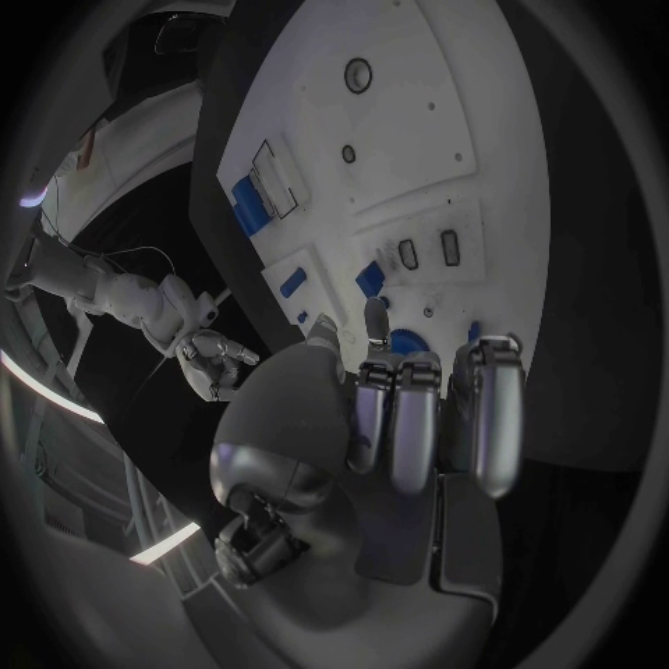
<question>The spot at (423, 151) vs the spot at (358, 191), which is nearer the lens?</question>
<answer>spot at (423, 151)</answer>
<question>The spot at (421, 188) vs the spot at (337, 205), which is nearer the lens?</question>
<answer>spot at (421, 188)</answer>
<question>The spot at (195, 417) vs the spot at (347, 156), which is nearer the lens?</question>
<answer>spot at (347, 156)</answer>
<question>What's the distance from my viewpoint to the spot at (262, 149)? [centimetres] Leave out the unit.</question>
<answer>15.4</answer>
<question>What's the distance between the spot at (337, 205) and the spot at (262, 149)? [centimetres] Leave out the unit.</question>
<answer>9.6</answer>
